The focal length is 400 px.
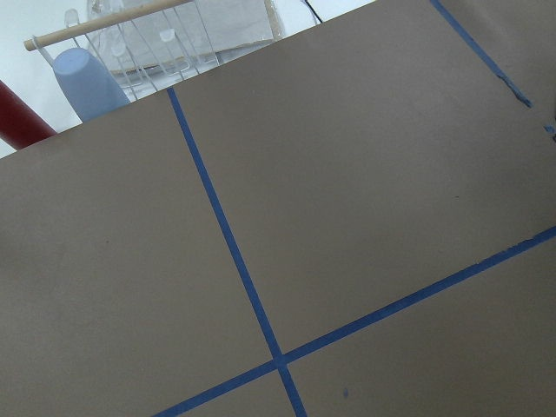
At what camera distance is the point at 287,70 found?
1.849ft

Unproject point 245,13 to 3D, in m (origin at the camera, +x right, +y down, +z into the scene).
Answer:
(-0.060, -0.362, 0.739)

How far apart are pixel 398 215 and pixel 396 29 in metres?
0.28

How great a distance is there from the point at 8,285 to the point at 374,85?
524 mm

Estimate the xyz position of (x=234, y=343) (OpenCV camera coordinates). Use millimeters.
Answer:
(-46, 141, 429)

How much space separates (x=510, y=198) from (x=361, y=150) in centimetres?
17.6

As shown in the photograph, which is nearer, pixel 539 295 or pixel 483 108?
pixel 539 295

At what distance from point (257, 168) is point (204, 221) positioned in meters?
0.09

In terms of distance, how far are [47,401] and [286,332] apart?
0.869 feet

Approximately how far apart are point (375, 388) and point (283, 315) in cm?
11.6

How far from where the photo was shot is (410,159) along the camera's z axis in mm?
490

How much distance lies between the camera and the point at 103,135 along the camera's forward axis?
555 mm

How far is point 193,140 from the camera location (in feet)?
1.76

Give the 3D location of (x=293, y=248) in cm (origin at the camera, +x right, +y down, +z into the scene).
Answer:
(1.7, 4.4, 46.2)

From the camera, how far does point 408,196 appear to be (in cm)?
47.1

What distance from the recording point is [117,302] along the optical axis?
0.46 meters

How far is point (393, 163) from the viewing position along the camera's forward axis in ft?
1.61

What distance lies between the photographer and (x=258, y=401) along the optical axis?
1.326ft

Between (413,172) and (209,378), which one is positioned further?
(413,172)

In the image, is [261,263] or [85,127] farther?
[85,127]

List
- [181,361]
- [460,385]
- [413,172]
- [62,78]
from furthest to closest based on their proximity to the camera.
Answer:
[62,78] → [413,172] → [181,361] → [460,385]

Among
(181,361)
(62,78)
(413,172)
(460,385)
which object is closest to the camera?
(460,385)

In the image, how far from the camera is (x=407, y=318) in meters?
0.42
